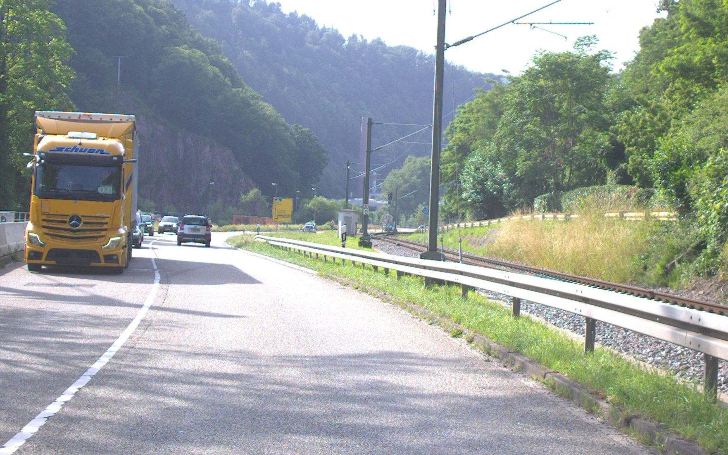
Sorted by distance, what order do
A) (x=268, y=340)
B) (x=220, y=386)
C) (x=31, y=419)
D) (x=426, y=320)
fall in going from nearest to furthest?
(x=31, y=419) < (x=220, y=386) < (x=268, y=340) < (x=426, y=320)

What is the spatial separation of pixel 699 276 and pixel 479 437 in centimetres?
2312

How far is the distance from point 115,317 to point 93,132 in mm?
16722

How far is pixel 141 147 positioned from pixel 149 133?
968 mm

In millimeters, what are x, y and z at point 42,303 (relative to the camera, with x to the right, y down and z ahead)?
(-5273, 1234, 23201)

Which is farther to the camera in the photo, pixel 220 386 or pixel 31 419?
pixel 220 386

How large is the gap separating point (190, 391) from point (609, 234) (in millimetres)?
34013

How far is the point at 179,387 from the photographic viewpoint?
12671 millimetres

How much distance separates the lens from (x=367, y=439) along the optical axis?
9.88 m

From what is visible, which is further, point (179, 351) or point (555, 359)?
point (179, 351)

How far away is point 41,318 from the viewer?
19953 mm

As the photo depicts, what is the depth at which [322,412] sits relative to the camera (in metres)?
11.1

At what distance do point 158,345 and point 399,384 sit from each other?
4.29 metres

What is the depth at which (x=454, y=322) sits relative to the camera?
64.7ft

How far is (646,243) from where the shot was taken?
3984 centimetres

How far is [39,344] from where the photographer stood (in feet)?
54.2

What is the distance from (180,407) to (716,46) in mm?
49928

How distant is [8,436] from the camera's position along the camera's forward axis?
32.2 ft

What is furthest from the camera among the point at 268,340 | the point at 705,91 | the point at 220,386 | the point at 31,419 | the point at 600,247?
the point at 705,91

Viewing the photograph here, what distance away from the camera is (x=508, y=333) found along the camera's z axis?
16416 mm

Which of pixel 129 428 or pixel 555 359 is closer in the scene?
pixel 129 428

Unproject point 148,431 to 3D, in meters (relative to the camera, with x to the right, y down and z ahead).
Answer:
(-1.54, 1.45, 10.12)

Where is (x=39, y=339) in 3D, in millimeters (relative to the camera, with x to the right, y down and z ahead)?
(-3930, 1346, 17121)
